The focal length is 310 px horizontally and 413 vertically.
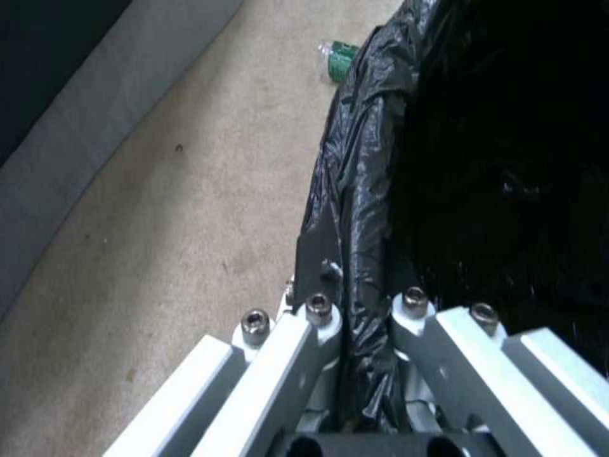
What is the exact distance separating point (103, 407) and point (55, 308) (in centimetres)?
17.4

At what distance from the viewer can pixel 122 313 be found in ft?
1.53

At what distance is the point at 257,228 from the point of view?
50.5cm

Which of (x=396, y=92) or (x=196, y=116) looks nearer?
(x=396, y=92)

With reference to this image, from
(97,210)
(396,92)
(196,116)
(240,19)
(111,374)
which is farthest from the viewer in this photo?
(240,19)

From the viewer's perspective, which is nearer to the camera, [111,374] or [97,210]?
[111,374]

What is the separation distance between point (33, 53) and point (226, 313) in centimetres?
39.2

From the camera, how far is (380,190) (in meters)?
0.12

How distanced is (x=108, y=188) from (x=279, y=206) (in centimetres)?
34.5

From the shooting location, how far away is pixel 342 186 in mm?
130

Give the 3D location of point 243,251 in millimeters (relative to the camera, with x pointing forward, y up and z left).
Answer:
(489, -22, 96)

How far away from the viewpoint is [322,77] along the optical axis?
0.67 metres

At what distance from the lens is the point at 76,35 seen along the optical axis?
482 mm

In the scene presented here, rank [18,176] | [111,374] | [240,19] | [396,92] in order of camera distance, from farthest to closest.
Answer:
[240,19], [18,176], [111,374], [396,92]

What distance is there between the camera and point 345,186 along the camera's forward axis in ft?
0.42

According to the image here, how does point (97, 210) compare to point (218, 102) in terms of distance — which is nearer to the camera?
point (97, 210)

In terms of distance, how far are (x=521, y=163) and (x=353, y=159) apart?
0.15 meters

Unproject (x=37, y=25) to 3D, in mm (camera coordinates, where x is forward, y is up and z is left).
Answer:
(430, 218, 375)

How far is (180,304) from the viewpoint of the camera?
460 millimetres

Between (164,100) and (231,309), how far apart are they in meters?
0.45

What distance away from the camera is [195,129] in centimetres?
64.0

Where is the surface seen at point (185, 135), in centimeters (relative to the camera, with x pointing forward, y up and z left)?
(63.6, 14.9, 24.4)

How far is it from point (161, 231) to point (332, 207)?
0.47 m
